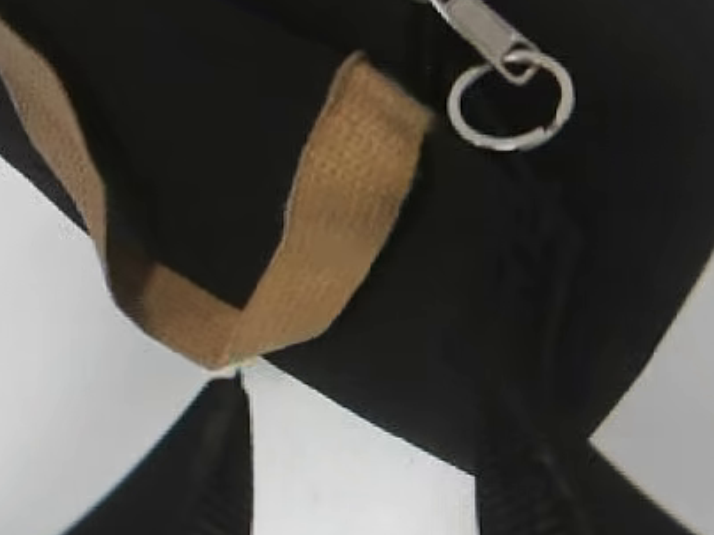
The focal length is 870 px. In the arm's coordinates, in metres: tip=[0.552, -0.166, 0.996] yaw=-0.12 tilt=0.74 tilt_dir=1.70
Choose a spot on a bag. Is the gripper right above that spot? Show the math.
Bag: at (411, 137)
Going straight down, the gripper lands at: (484, 492)
Error right in the image: about 0.001 m
Error up in the image: about 0.067 m
Image right, in the arm's axes = (cos(yaw), sin(yaw)) = (cos(-0.12), sin(-0.12)) = (0.993, -0.120)
Image up, in the arm's axes = (-sin(yaw), cos(yaw)) = (0.120, 0.993)
Move = error right * image right + error up * image up = 0.001 * (0.993, -0.120) + 0.067 * (0.120, 0.993) = (0.009, 0.066) m
Goal = tip + move = (0.552, -0.166) + (0.009, 0.066) = (0.561, -0.100) m
Length of the move = sqrt(0.009^2 + 0.066^2) = 0.067 m
Lined up (within 0.02 m)? 0.067 >= 0.02, so no
